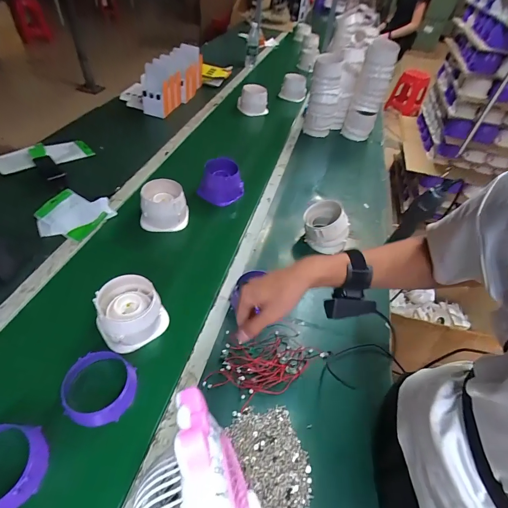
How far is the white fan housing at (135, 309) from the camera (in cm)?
67.6
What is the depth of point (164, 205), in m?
0.872
